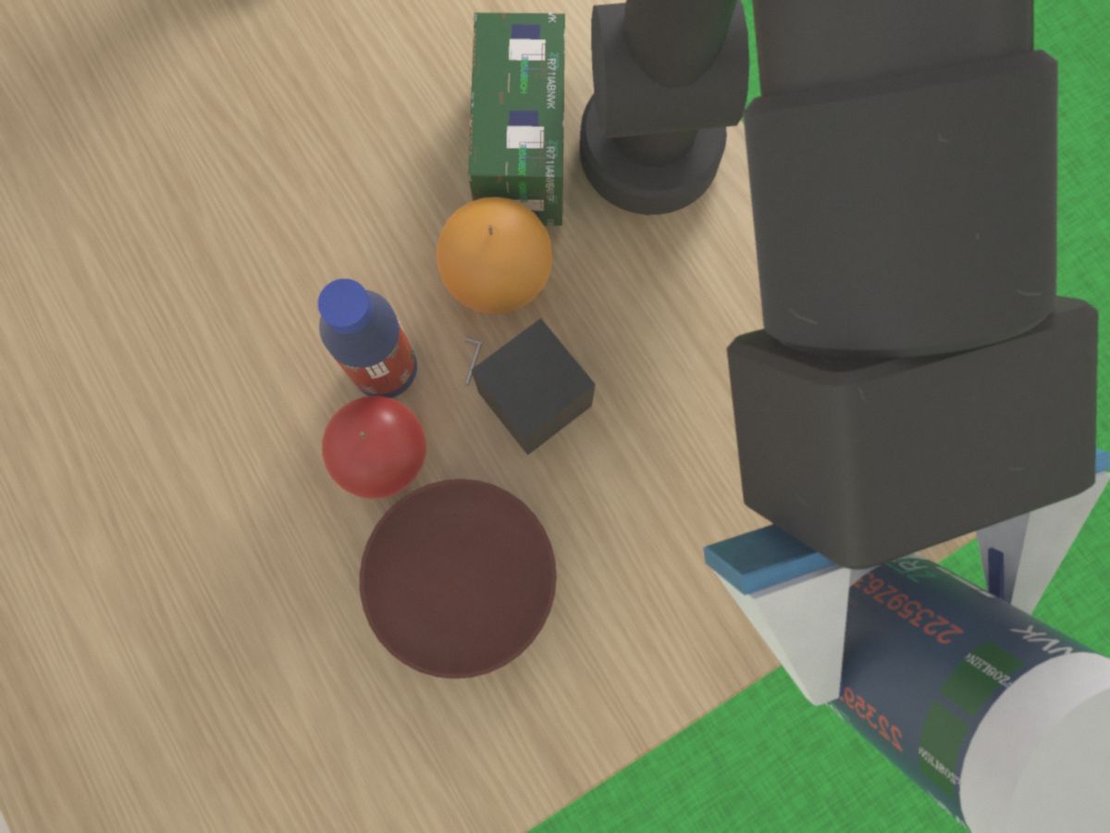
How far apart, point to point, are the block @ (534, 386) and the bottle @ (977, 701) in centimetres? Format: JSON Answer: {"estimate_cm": 40.3}
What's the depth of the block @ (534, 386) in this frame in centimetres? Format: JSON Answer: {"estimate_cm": 60.2}
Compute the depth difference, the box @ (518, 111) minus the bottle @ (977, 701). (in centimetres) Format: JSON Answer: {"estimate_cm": 40.1}
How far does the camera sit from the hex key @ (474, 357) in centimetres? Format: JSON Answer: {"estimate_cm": 66.5}
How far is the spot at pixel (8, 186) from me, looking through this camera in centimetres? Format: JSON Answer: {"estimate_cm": 70.0}
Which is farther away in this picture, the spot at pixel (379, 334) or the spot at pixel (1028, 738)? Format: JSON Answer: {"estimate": "spot at pixel (379, 334)"}
